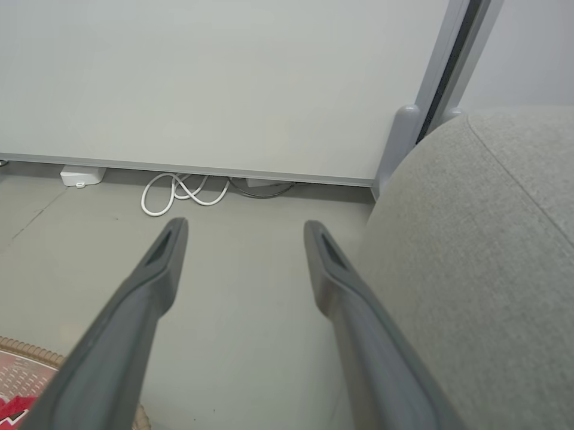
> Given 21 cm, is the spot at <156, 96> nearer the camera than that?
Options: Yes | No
No
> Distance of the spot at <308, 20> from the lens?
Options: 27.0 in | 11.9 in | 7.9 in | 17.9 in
17.9 in
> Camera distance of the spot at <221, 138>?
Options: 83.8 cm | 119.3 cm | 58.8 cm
58.8 cm
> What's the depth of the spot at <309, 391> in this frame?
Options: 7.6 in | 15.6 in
15.6 in
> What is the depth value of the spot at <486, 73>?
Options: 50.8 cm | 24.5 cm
50.8 cm
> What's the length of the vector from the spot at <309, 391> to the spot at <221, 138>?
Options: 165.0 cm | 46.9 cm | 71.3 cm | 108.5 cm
46.9 cm
